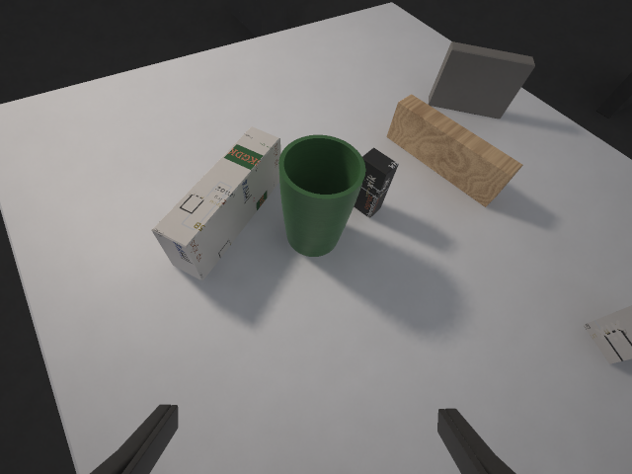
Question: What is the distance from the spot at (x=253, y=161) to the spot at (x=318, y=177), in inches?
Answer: 1.8

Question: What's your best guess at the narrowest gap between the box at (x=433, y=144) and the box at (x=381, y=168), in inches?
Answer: 2.8

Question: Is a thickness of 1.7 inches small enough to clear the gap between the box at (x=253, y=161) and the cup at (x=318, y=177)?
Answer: No

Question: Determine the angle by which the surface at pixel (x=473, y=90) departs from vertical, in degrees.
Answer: 0

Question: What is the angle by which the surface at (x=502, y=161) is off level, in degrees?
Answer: 1

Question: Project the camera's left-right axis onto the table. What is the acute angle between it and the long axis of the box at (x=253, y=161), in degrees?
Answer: 63

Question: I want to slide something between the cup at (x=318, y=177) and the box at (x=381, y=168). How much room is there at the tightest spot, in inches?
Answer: 0.7

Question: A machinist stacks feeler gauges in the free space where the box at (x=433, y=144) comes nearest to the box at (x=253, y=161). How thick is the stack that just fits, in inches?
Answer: 4.5

